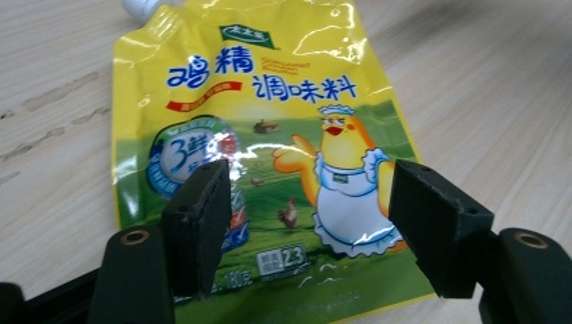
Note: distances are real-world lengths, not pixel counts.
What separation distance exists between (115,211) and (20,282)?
0.042 m

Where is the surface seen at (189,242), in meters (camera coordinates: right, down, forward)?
(-0.021, 0.018, 0.066)

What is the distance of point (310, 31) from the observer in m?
0.195

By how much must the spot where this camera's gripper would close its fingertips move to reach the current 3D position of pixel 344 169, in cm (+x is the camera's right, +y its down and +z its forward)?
(1.7, -0.3, 2.3)

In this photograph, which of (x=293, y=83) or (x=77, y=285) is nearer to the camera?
(x=77, y=285)

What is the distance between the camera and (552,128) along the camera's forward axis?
0.198m

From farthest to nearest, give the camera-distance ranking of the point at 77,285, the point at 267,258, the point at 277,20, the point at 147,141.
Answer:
the point at 277,20, the point at 147,141, the point at 267,258, the point at 77,285

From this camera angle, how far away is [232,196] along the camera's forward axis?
0.121 metres

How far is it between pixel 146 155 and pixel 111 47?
9.7 cm

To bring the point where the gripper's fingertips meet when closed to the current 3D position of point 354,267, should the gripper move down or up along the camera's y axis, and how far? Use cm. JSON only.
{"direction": "down", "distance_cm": 3.7}

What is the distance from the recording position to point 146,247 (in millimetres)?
61

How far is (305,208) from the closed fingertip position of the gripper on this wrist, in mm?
17

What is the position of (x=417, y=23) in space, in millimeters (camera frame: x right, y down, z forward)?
(108, -111, 235)

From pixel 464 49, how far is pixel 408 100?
8.3 cm

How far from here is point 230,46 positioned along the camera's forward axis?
0.544ft

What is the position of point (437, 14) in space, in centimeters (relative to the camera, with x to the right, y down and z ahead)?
(13.0, -12.5, 24.5)

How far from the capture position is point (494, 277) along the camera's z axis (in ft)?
0.206

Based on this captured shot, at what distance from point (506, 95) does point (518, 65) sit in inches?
1.57

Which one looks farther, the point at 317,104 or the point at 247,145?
the point at 317,104

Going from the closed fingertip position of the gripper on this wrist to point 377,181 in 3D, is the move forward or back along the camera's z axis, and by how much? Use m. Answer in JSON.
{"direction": "forward", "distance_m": 0.023}

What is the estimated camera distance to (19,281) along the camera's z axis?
0.119 meters

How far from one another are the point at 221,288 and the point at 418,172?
80mm

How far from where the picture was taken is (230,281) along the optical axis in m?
0.109

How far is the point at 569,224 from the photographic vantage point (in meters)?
0.164

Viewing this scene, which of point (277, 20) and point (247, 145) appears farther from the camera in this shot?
point (277, 20)

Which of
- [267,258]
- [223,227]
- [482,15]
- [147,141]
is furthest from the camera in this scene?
[482,15]

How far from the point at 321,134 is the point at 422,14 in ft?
0.580
